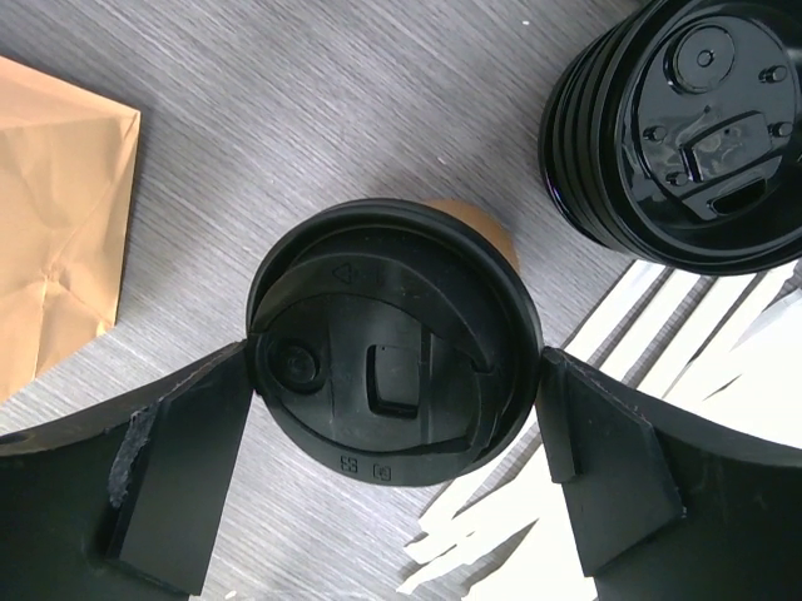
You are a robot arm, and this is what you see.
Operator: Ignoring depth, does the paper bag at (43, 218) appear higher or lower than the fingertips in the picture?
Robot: higher
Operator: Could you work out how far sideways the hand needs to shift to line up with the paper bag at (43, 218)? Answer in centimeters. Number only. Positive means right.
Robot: -12.4
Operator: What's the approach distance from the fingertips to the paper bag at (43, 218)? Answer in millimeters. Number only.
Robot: 49
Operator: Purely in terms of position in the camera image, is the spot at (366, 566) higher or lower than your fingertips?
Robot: lower
